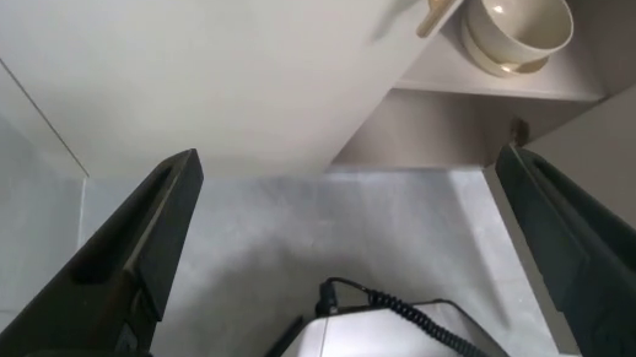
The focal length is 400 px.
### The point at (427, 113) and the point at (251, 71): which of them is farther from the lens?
The farther one is the point at (427, 113).

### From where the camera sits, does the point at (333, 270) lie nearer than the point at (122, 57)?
no

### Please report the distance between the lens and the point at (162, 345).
Its depth is about 67.5 cm.

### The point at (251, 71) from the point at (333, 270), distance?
About 51.2 cm apart.

